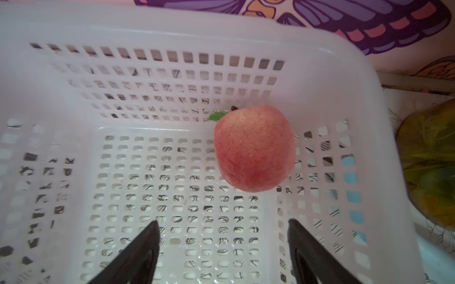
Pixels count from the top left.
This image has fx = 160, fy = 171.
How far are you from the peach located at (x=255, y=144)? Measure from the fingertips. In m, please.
0.054 m
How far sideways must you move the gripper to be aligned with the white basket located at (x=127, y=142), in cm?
10.9 cm left
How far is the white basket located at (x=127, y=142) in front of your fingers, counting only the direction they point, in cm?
9.4 cm
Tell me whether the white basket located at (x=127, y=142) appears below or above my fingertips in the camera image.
above
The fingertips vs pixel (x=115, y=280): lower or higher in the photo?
higher
